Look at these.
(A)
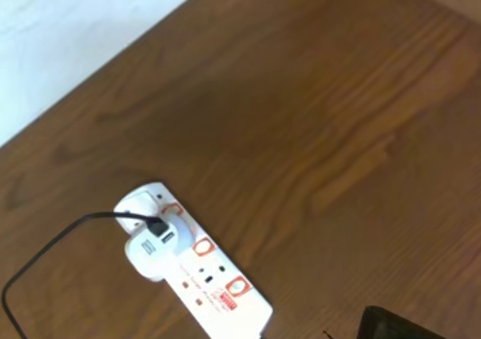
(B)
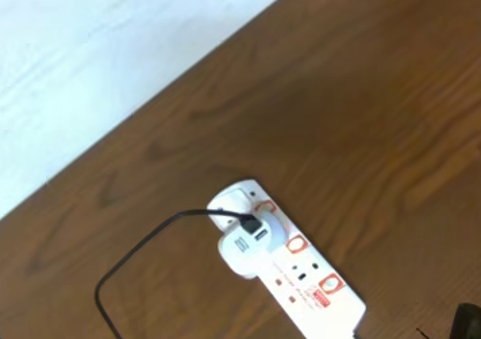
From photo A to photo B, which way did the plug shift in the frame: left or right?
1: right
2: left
1
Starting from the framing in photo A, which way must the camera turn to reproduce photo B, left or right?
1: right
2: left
2
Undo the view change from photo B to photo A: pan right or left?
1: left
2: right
1
